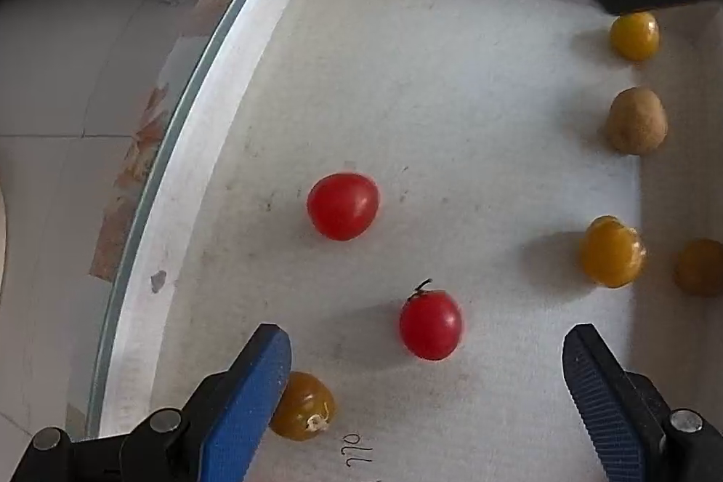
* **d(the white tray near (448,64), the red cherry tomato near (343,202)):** 8 centimetres
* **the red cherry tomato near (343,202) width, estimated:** 2 centimetres
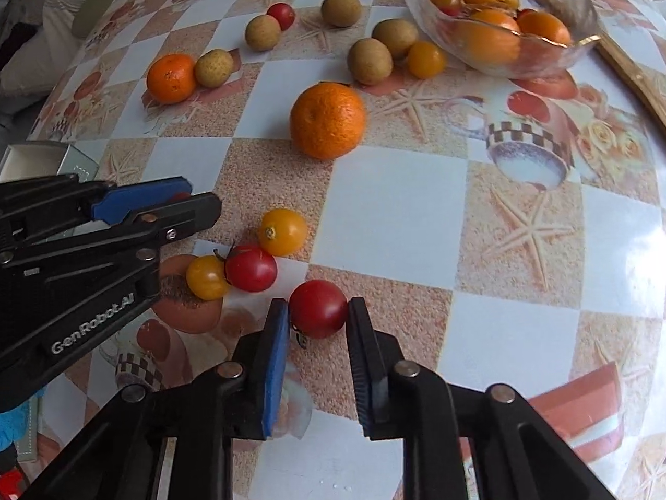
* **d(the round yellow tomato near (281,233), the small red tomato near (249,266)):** 2 centimetres
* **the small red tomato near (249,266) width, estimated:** 2 centimetres
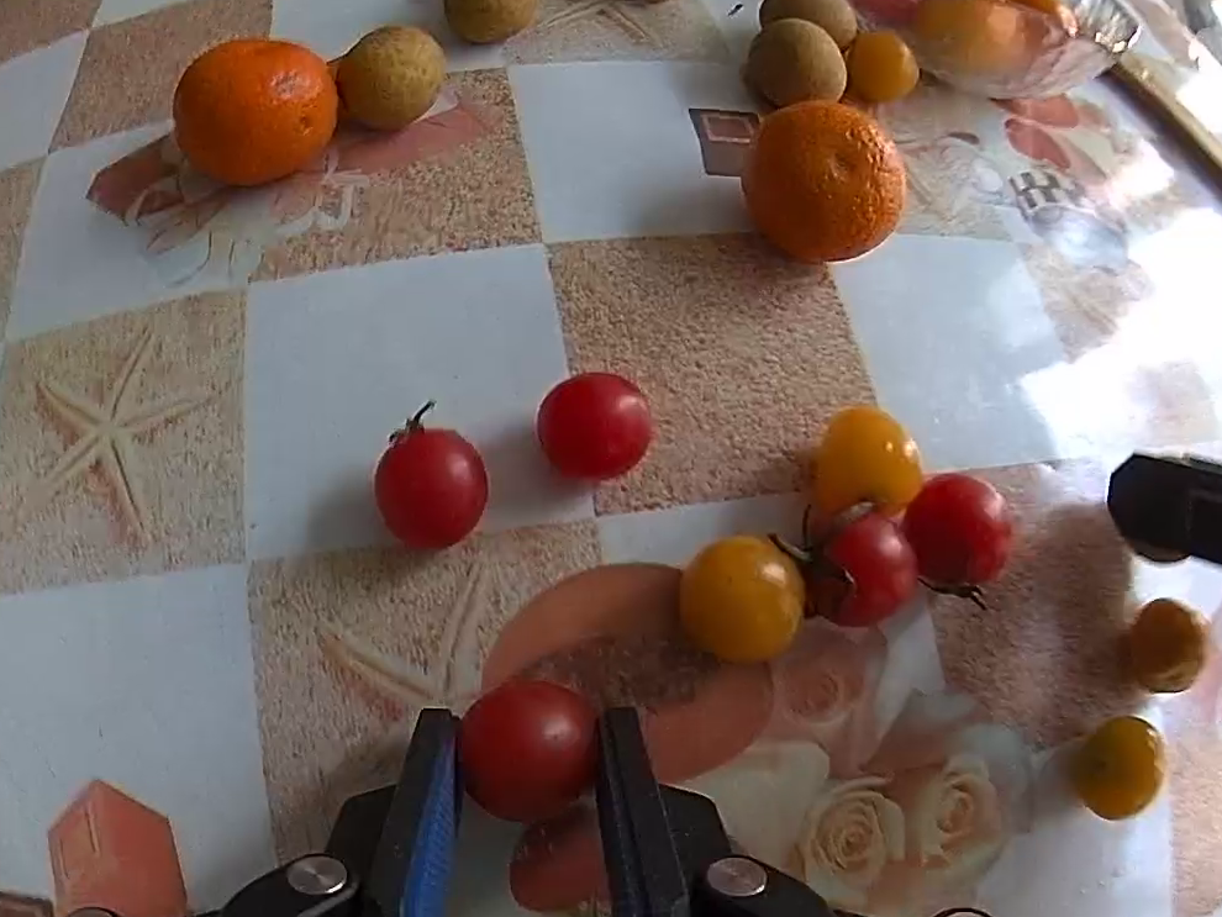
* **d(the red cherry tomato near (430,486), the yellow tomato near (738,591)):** 5 centimetres
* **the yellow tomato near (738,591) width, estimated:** 2 centimetres
